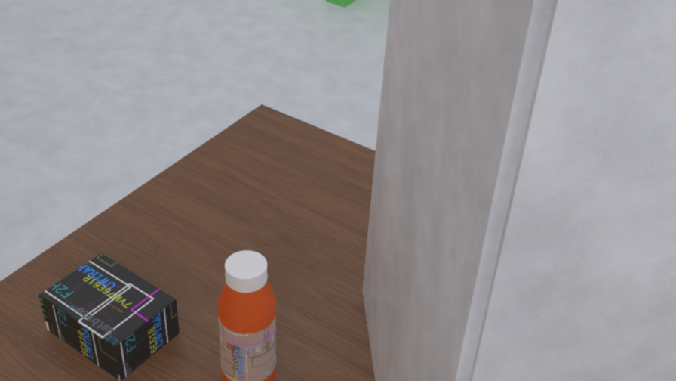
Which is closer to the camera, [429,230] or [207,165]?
[429,230]

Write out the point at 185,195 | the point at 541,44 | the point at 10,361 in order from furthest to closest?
1. the point at 185,195
2. the point at 10,361
3. the point at 541,44

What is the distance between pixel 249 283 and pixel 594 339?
274 millimetres

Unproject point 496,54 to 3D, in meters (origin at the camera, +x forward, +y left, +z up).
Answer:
(0.318, -0.061, 0.052)

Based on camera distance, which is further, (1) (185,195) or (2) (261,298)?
(1) (185,195)

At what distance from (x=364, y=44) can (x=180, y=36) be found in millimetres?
611

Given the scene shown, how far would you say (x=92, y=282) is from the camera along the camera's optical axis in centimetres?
67.8

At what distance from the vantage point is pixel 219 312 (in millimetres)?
606

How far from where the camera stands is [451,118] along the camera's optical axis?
392 millimetres

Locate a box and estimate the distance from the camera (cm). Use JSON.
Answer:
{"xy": [110, 315], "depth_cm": 65.0}

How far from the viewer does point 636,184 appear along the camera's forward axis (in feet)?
1.051

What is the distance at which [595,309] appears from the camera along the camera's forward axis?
36.2cm

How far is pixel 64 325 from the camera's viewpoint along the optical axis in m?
0.663

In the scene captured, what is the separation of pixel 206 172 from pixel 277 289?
0.191m

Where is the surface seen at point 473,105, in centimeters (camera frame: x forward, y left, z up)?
(35.2, -5.7, 3.6)

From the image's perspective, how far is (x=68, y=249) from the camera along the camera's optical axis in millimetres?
770

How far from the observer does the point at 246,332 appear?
60.2cm

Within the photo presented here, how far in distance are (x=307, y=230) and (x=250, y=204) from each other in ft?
0.229

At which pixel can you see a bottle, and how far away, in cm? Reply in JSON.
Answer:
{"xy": [247, 320], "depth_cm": 59.5}
